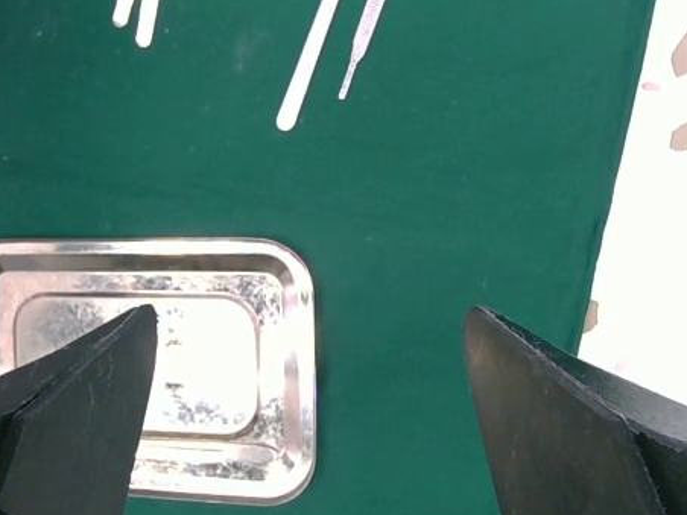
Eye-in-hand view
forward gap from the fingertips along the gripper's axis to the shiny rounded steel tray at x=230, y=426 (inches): 3
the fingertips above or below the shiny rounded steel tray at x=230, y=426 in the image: above
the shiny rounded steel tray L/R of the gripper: left
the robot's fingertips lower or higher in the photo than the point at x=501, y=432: higher
